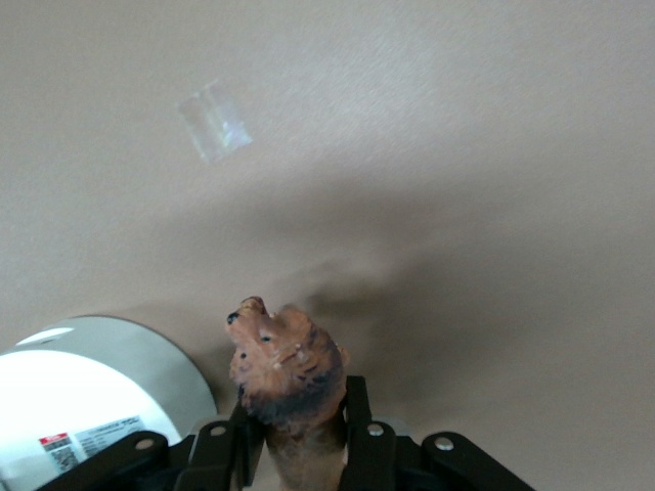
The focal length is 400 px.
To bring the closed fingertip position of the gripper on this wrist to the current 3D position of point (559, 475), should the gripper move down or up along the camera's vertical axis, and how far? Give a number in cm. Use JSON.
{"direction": "down", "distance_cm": 5.3}

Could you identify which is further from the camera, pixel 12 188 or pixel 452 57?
pixel 12 188

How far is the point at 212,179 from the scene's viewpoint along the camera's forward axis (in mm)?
176

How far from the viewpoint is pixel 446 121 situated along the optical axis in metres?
0.17

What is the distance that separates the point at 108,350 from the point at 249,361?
0.294 feet

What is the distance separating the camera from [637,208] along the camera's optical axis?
16.9 centimetres

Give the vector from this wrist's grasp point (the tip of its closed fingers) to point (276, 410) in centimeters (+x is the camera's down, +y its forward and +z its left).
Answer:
(-1.3, -4.3, 0.6)

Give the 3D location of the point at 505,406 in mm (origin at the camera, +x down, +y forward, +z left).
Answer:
(77, 194, -86)

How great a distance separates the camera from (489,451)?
200 mm

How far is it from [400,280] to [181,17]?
0.477ft

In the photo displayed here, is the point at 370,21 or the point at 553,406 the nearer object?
the point at 370,21

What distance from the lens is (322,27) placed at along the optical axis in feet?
0.52

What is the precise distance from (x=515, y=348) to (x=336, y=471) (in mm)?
101

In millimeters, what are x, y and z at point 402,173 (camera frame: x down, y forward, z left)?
(-33, 171, -31)

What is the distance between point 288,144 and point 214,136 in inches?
1.28

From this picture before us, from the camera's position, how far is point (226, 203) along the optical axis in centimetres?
17.8

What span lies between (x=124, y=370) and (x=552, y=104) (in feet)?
0.69

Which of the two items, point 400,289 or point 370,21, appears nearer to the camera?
point 370,21

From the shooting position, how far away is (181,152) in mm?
174

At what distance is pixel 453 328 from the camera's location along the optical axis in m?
0.19

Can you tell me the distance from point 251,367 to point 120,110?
128 mm

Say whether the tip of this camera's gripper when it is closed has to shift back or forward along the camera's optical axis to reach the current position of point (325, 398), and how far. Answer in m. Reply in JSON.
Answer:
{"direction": "back", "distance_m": 0.038}

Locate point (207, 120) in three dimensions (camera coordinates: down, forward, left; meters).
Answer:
(-0.056, 0.170, 0.053)

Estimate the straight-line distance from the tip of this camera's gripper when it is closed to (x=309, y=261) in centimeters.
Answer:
6.0

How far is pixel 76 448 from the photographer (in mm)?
184
